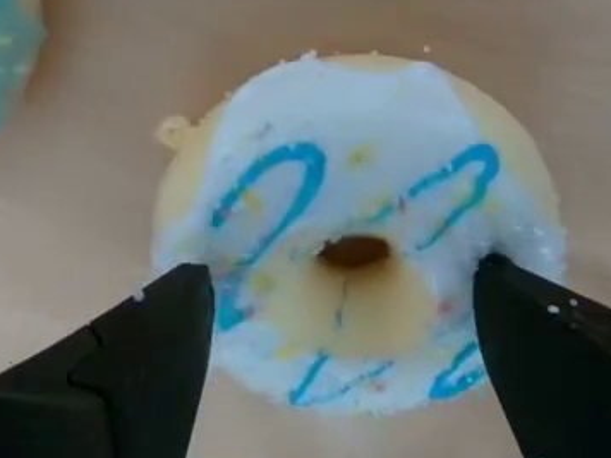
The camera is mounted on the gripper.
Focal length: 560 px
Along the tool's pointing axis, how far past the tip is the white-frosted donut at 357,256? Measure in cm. About 1.2 centimetres along the axis.
